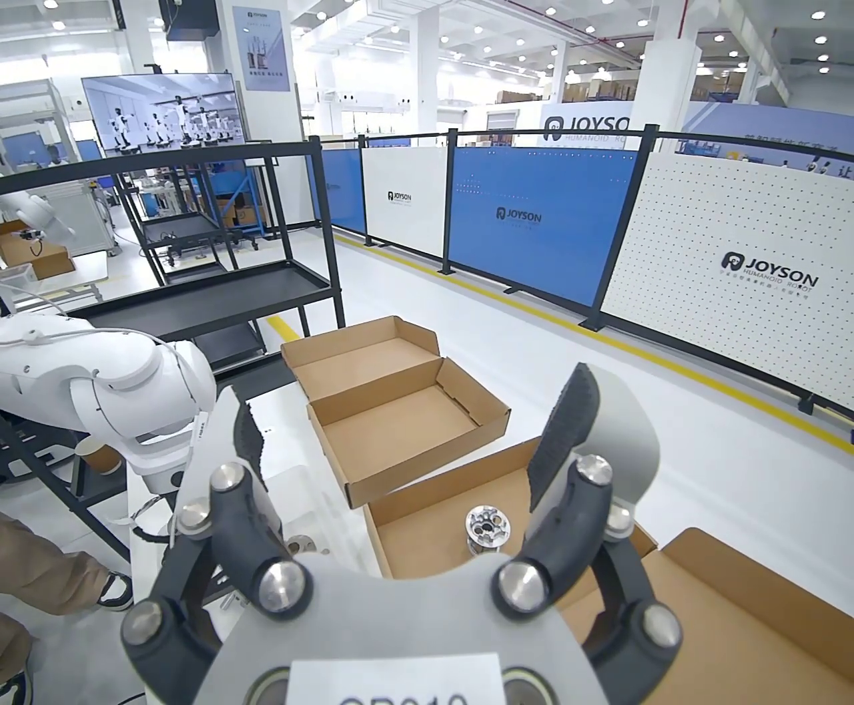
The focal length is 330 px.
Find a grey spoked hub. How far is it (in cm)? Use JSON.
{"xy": [488, 525], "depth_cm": 43.8}
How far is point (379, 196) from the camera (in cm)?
293.9
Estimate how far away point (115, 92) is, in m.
2.952
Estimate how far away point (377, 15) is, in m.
3.854
